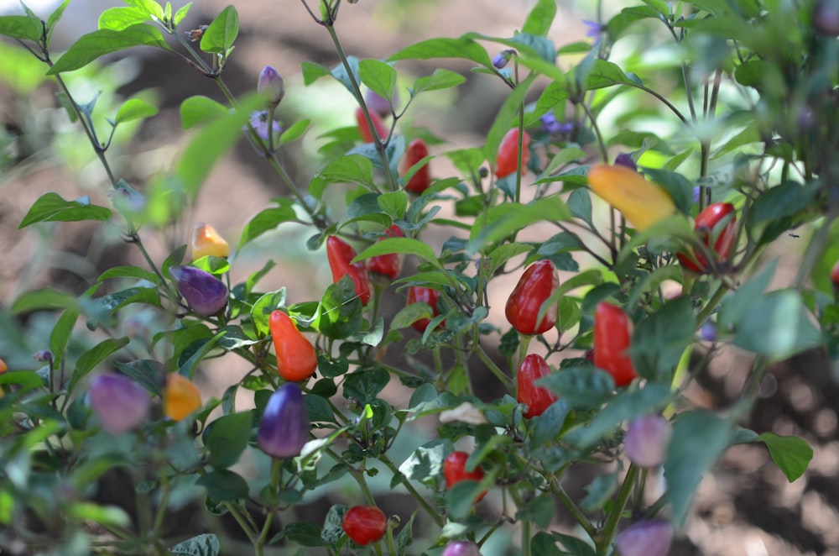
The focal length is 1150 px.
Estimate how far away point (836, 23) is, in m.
0.27
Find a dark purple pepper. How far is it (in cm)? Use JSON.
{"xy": [284, 422], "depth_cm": 31.9}
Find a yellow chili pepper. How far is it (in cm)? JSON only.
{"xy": [631, 195], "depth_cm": 30.0}
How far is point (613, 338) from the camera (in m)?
0.30
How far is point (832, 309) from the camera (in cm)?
30.7
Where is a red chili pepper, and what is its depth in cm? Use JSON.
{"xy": [613, 343], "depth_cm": 30.1}
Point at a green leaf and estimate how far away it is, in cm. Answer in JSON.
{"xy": [107, 45], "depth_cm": 37.0}
